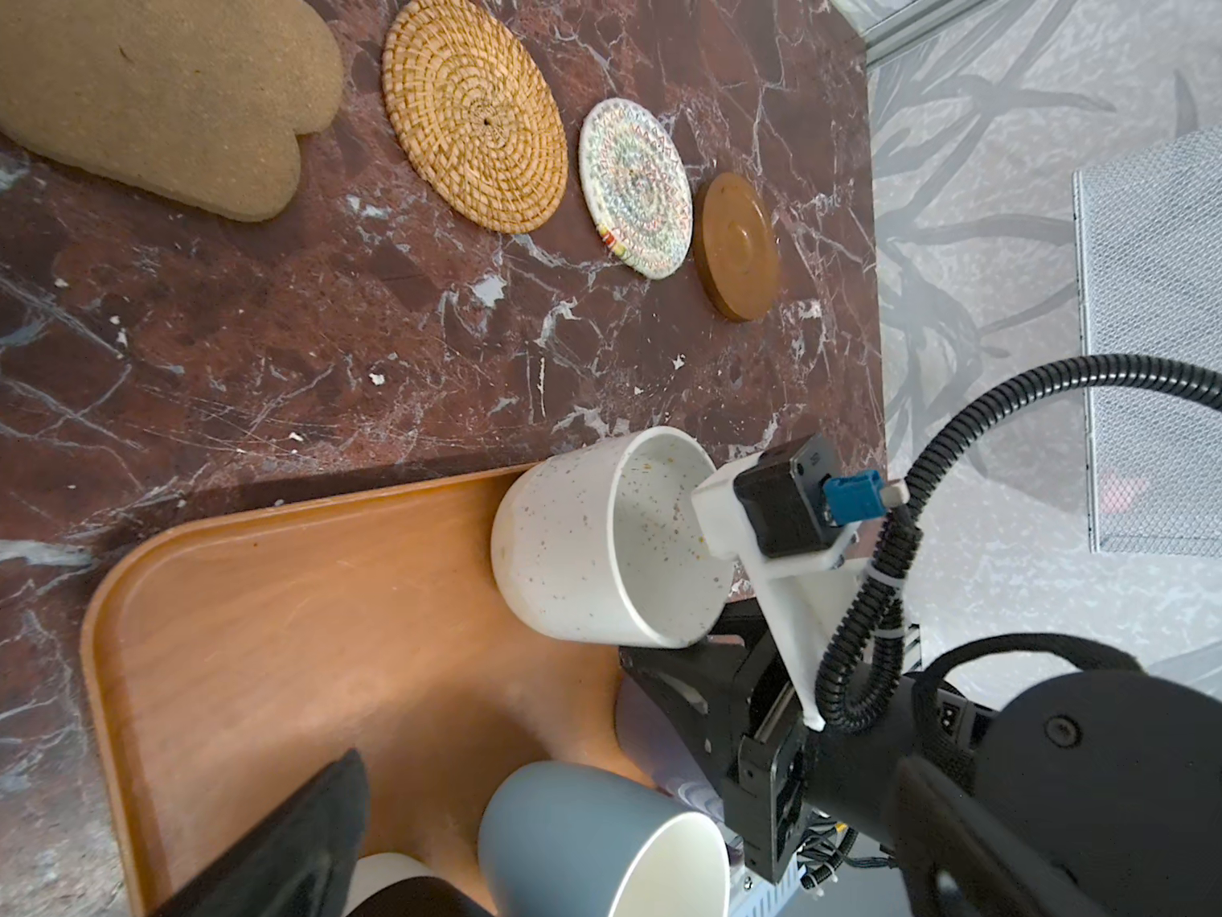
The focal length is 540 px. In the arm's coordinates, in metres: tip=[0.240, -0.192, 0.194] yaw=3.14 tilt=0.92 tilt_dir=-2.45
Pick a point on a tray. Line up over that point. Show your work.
Tray: pixel (288, 635)
Where the gripper would land: (302, 639)
Error right in the image ≈ -0.006 m
Error up in the image ≈ 0.003 m
Image right, in the arm's axes = (cos(yaw), sin(yaw)) = (cos(3.14), sin(3.14)) = (-1.000, 0.002)
Image up, in the arm's axes = (-sin(yaw), cos(yaw)) = (-0.002, -1.000)
Move = error right × image right + error up × image up = -0.006 × (-1.000, 0.002) + 0.003 × (-0.002, -1.000) = (0.006, -0.003) m
Target = tip + move = (0.240, -0.192) + (0.006, -0.003) = (0.246, -0.195) m
Length of the move = √(0.006² + (-0.003)²) = 0.007 m
Lined up before the move (within 0.02 m)? 0.007 < 0.02, so yes
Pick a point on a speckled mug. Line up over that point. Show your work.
Speckled mug: pixel (604, 565)
Where the gripper would land: (302, 639)
Error right in the image ≈ 0.080 m
Error up in the image ≈ 0.028 m
Image right, in the arm's axes = (cos(yaw), sin(yaw)) = (cos(3.14), sin(3.14)) = (-1.000, 0.002)
Image up, in the arm's axes = (-sin(yaw), cos(yaw)) = (-0.002, -1.000)
Move = error right × image right + error up × image up = 0.080 × (-1.000, 0.002) + 0.028 × (-0.002, -1.000) = (-0.080, -0.028) m
Target = tip + move = (0.240, -0.192) + (-0.080, -0.028) = (0.160, -0.220) m
Length of the move = √((-0.080)² + (-0.028)²) = 0.085 m
Lined up before the move (within 0.02 m)? 0.085 ≥ 0.02, so no
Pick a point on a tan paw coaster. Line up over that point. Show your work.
Tan paw coaster: pixel (170, 95)
Where the gripper would land: (302, 639)
Error right in the image ≈ -0.050 m
Error up in the image ≈ 0.187 m
Image right, in the arm's axes = (cos(yaw), sin(yaw)) = (cos(3.14), sin(3.14)) = (-1.000, 0.002)
Image up, in the arm's axes = (-sin(yaw), cos(yaw)) = (-0.002, -1.000)
Move = error right × image right + error up × image up = -0.050 × (-1.000, 0.002) + 0.187 × (-0.002, -1.000) = (0.050, -0.187) m
Target = tip + move = (0.240, -0.192) + (0.050, -0.187) = (0.290, -0.379) m
Length of the move = √(0.050² + (-0.187)²) = 0.194 m
Lined up before the move (within 0.02 m)? 0.194 ≥ 0.02, so no
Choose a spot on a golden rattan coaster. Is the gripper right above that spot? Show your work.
Golden rattan coaster: pixel (465, 92)
Where the gripper would land: (302, 639)
Error right in the image ≈ 0.063 m
Error up in the image ≈ 0.249 m
Image right, in the arm's axes = (cos(yaw), sin(yaw)) = (cos(3.14), sin(3.14)) = (-1.000, 0.002)
Image up, in the arm's axes = (-sin(yaw), cos(yaw)) = (-0.002, -1.000)
Move = error right × image right + error up × image up = 0.063 × (-1.000, 0.002) + 0.249 × (-0.002, -1.000) = (-0.063, -0.249) m
Target = tip + move = (0.240, -0.192) + (-0.063, -0.249) = (0.177, -0.441) m
Length of the move = √((-0.063)² + (-0.249)²) = 0.257 m
Lined up (within 0.02 m)? 0.257 ≥ 0.02, so no
